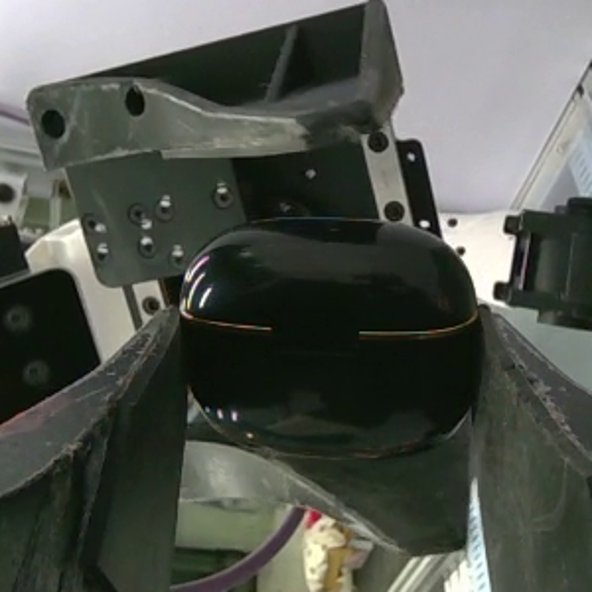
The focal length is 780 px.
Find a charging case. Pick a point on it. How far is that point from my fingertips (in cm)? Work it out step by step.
Where the fingertips would meet: pixel (339, 324), depth ≈ 14.9 cm
Charging case: pixel (330, 328), depth ≈ 13.0 cm
Forward = object depth − fingertip depth = 13.0 − 14.9 = -1.9 cm
Right of the fingertips ≈ -0.1 cm
Down from the fingertips ≈ -0.2 cm
Distance = √(forward² + right² + down²) = √((-1.9)² + (-0.1)² + (-0.2)²) = 1.9 cm
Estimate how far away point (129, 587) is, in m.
0.096
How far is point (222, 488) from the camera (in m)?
0.211
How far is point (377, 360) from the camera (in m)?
0.131
